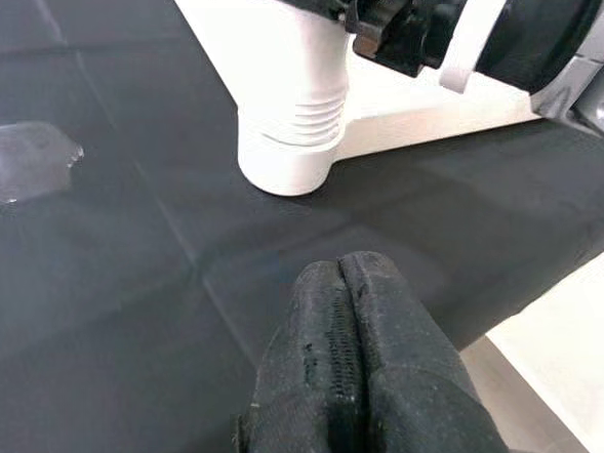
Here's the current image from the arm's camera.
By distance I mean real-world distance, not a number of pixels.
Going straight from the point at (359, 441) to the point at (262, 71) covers 0.155 m.
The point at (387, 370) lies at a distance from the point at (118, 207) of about 0.178 m.
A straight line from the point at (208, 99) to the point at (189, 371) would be 0.171 m long.
